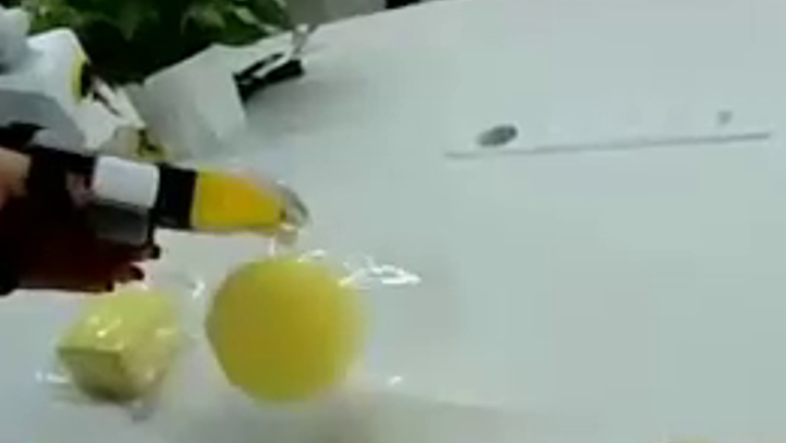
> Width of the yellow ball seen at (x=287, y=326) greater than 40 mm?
yes
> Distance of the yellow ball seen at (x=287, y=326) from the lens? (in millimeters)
289
